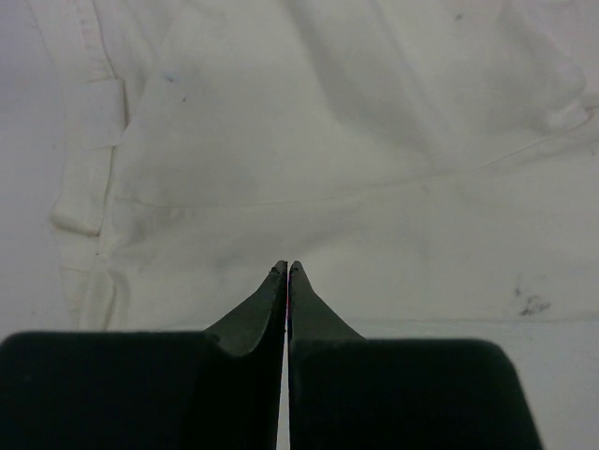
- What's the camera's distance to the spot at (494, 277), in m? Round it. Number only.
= 0.20
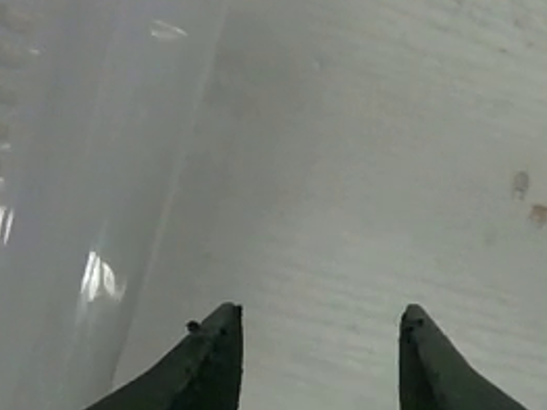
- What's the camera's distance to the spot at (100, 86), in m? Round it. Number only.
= 0.22
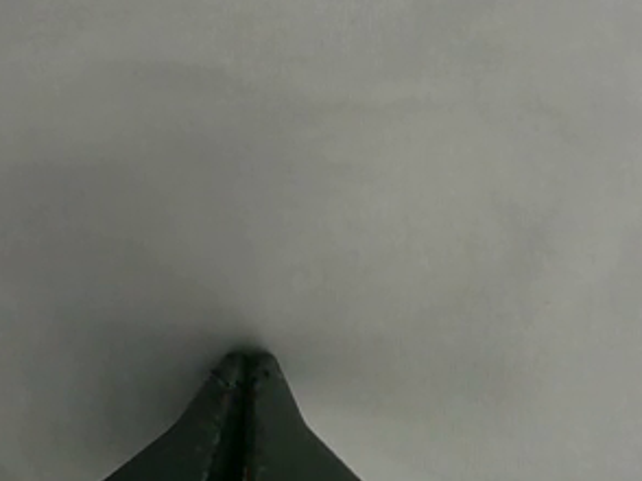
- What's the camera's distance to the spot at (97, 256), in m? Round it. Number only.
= 0.14
